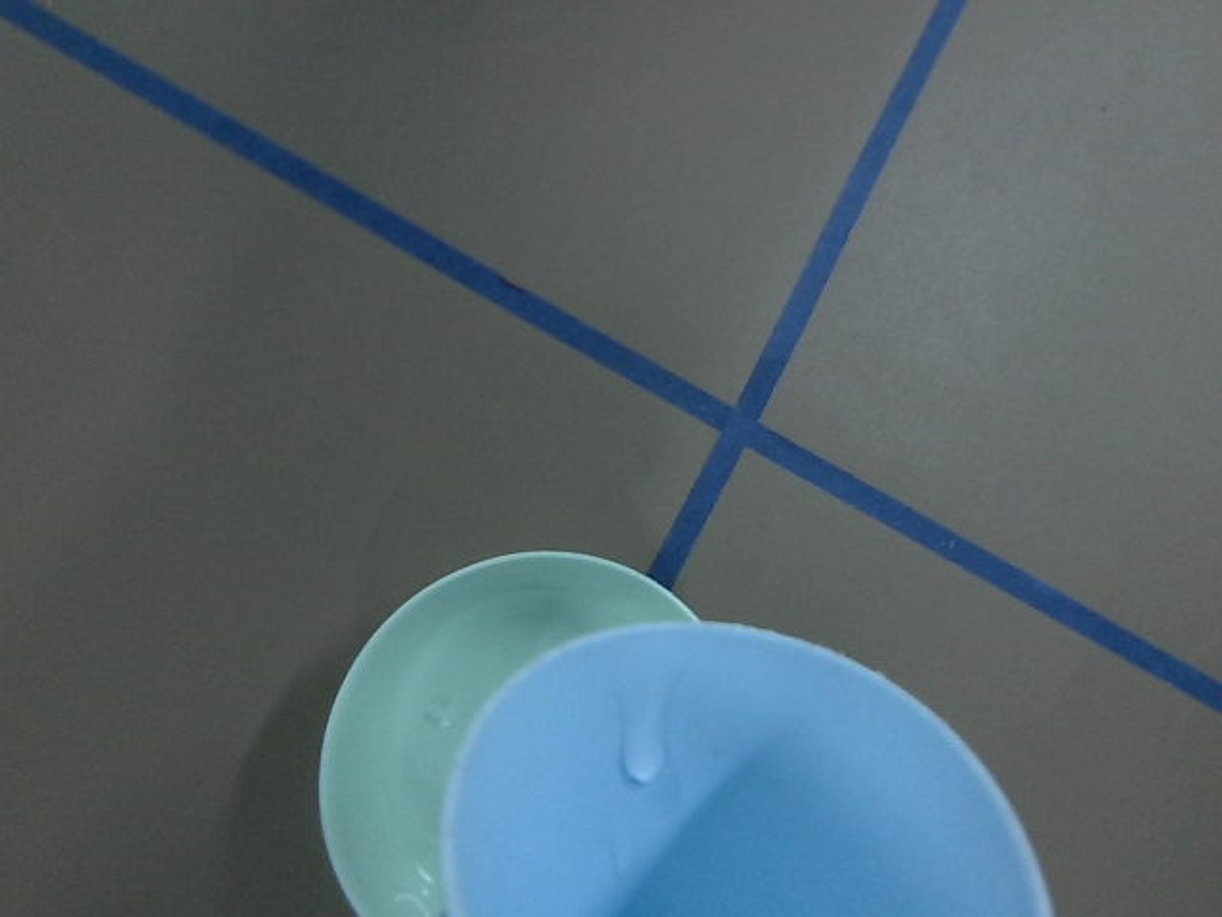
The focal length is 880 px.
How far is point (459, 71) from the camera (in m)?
0.311
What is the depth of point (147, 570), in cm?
27.7
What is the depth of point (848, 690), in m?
0.158
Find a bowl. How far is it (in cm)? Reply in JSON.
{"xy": [411, 726], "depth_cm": 27.6}
